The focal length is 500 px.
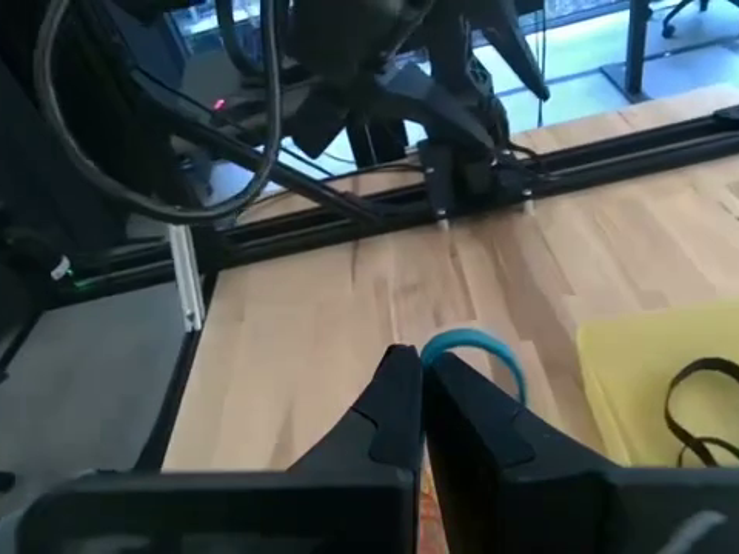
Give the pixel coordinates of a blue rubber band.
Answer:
[476,353]

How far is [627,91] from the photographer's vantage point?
2475 millimetres

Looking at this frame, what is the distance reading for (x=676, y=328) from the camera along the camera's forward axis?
0.38 metres

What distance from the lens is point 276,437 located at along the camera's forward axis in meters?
0.45

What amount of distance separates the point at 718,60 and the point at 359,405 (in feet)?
10.80

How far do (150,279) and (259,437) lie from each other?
35.2 cm

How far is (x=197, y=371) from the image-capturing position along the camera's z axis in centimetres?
54.6

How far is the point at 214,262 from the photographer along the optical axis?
0.68 metres

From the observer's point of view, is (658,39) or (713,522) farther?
(658,39)

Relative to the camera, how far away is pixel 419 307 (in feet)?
1.75

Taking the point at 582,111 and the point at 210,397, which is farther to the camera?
the point at 582,111

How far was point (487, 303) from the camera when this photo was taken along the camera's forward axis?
1.678ft

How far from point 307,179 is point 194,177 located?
0.14 metres

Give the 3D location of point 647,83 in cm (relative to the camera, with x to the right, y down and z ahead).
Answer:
(143.5, -99.8, 252.5)

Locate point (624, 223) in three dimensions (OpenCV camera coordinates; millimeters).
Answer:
(286, -60, 552)

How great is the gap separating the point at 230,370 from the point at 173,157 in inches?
10.06

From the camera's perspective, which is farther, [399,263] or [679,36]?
[679,36]

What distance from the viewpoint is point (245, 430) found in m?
0.47
